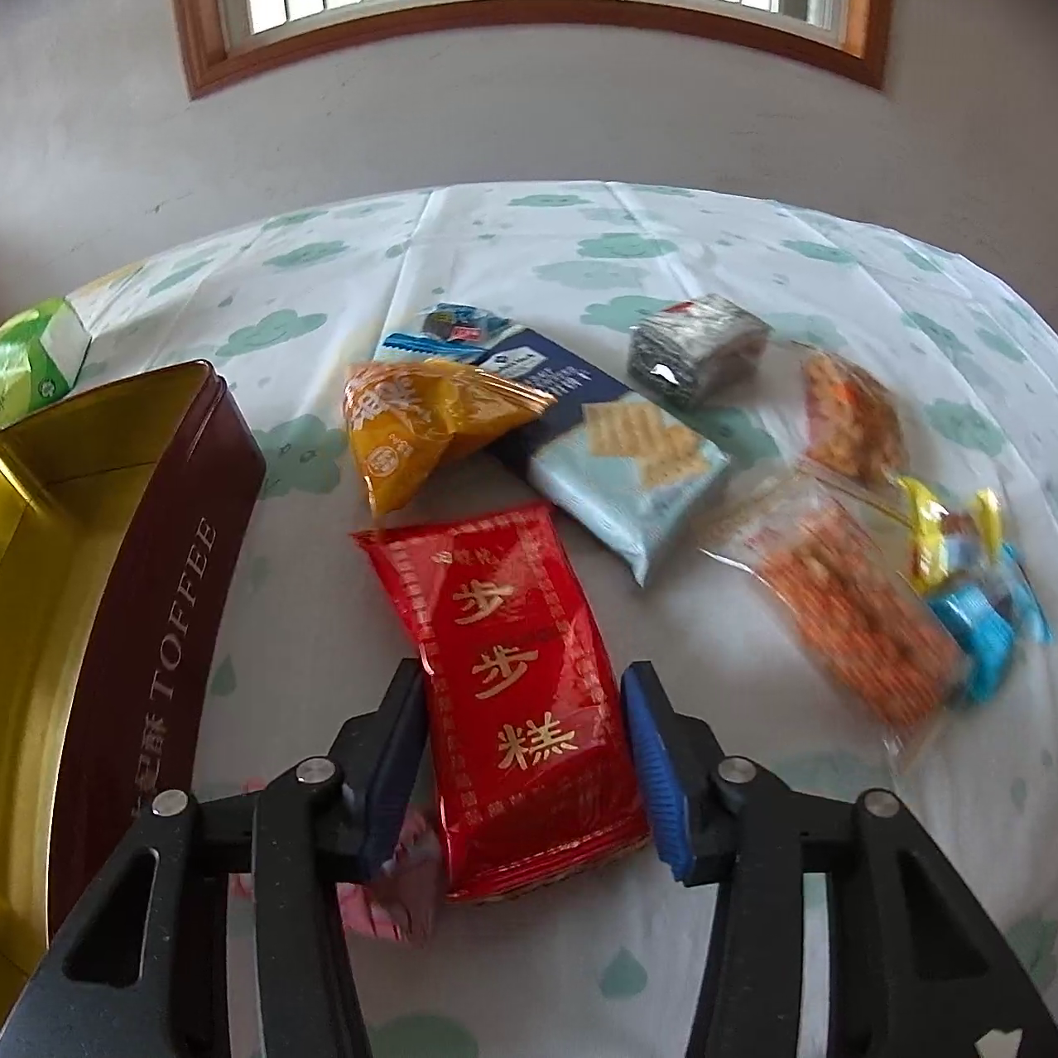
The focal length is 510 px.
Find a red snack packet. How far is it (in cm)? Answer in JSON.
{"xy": [524, 694], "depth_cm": 10.4}
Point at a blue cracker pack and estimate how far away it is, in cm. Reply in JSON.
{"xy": [615, 444], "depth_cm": 16.4}
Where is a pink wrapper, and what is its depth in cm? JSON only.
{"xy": [400, 893], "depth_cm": 8.2}
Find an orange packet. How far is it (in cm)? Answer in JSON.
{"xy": [416, 420], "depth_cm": 14.9}
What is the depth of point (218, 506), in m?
0.149
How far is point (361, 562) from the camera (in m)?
0.159
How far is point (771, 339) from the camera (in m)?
0.233
